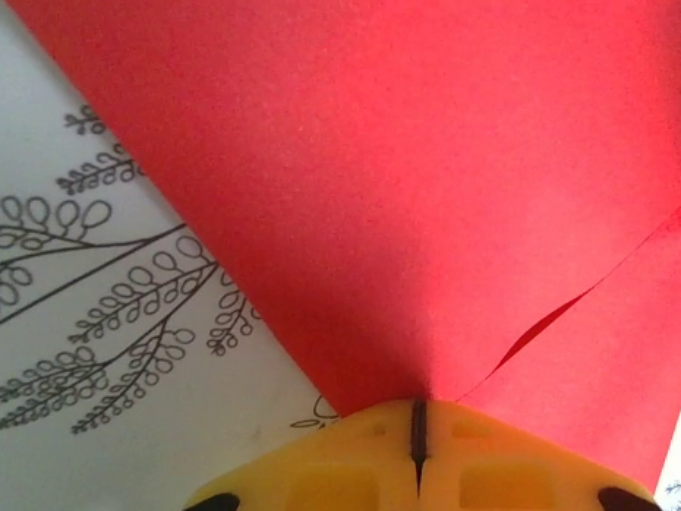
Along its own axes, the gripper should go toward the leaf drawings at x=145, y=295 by 3.3 centimeters to the left and 3.4 centimeters up.
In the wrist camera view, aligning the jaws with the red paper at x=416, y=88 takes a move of 0.1 centimeters to the left and 5.5 centimeters up.
